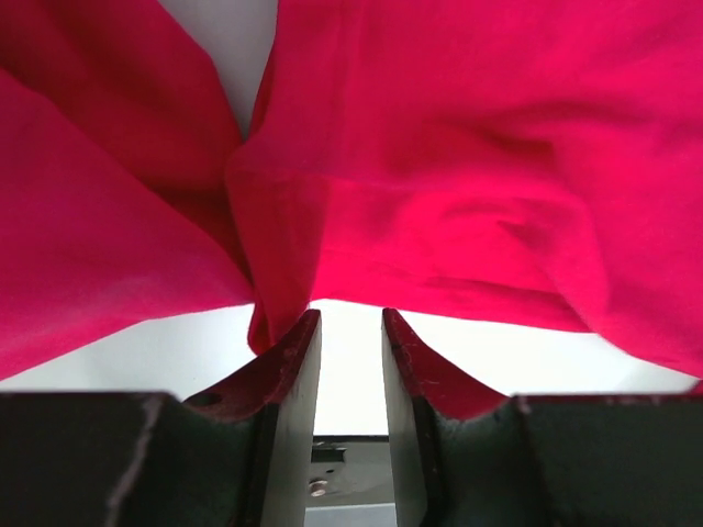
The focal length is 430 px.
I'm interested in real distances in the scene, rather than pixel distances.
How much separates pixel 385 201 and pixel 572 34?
0.077 metres

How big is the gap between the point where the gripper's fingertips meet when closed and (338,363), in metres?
0.094

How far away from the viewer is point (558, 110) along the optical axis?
0.141m

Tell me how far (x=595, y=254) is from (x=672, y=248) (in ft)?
0.218

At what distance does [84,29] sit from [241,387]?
88 mm

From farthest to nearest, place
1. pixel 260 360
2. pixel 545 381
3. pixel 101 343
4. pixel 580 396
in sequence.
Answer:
1. pixel 545 381
2. pixel 101 343
3. pixel 260 360
4. pixel 580 396

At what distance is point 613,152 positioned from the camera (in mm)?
158

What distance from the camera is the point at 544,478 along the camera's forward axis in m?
0.031

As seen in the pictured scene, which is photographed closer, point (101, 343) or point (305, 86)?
point (305, 86)

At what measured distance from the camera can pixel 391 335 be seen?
0.380ft

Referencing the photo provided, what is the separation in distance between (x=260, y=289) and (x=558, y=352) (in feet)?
0.686

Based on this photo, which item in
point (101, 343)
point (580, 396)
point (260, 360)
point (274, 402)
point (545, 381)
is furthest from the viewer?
point (545, 381)

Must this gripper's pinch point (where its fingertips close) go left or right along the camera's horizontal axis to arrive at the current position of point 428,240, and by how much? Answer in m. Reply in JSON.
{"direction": "right", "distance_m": 0.032}

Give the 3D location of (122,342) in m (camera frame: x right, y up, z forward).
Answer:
(-0.108, -0.035, 0.197)

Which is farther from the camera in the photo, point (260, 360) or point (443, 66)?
point (443, 66)

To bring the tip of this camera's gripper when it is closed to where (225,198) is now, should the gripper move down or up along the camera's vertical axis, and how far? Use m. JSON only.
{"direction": "up", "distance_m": 0.040}

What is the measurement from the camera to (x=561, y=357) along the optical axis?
0.891 feet

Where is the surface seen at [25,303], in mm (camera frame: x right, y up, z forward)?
(-88, -10, 113)

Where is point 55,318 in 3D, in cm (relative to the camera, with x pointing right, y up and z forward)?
(-8.5, -1.5, 12.0)

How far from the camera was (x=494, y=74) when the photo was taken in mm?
130

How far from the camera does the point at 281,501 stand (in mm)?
72

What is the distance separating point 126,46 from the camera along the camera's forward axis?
0.102 m

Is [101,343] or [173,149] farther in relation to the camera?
[101,343]

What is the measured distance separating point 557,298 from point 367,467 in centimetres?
20.7

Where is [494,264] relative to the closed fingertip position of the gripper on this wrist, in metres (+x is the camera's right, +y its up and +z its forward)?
(0.065, 0.019, 0.044)

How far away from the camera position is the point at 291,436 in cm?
7.9
